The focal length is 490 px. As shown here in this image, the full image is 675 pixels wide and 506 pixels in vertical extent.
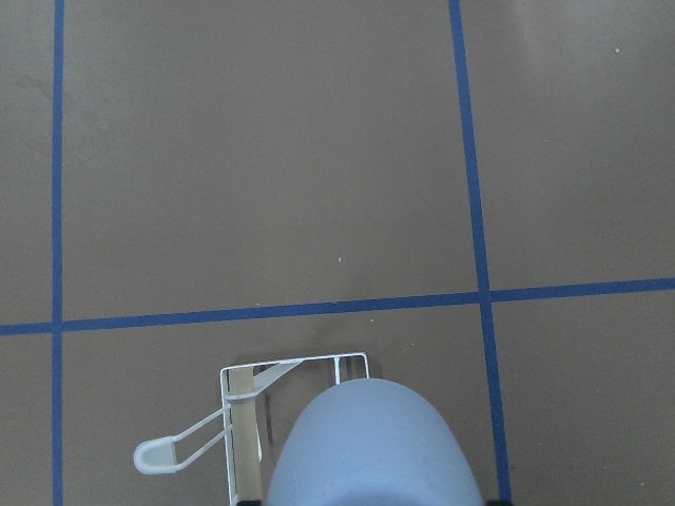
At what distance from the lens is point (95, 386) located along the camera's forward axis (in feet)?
1.518

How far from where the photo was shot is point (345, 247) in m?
0.451

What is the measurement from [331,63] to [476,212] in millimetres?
198

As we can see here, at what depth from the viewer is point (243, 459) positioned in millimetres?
267

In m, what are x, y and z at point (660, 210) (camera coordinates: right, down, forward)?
(0.281, -0.039, 0.424)

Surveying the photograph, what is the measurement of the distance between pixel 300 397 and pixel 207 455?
0.328ft

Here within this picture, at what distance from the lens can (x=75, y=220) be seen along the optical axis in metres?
0.484

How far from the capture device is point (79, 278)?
0.477 m

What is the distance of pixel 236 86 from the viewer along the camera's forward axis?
18.91 inches

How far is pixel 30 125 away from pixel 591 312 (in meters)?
0.570

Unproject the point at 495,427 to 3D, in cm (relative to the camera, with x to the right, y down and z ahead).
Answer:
(13.5, 14.8, 42.0)

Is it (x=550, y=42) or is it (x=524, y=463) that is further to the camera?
(x=550, y=42)

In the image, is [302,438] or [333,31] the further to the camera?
[333,31]

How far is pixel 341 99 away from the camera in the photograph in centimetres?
46.7

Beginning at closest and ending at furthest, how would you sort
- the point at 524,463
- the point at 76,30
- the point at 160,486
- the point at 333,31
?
the point at 524,463 → the point at 160,486 → the point at 333,31 → the point at 76,30

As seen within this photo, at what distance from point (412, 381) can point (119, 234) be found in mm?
311

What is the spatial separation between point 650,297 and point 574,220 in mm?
90

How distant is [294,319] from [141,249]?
165 millimetres

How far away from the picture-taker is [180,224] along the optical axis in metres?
0.471

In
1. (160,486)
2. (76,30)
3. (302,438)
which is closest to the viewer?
(302,438)

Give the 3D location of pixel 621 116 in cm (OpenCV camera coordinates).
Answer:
(25.4, -12.4, 43.7)

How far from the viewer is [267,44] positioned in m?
0.482

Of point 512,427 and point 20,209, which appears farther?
point 20,209
